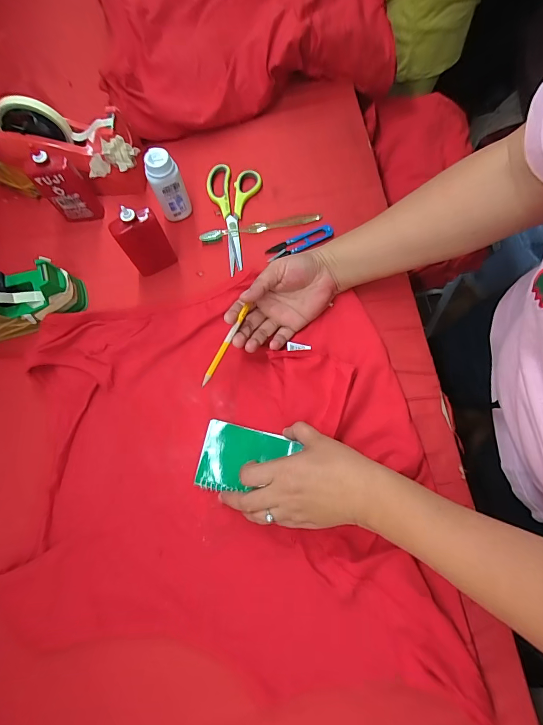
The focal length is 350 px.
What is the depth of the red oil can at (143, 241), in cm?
45.9
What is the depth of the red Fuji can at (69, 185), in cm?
48.1
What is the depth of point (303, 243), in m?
0.51
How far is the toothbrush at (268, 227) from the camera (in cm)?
51.7
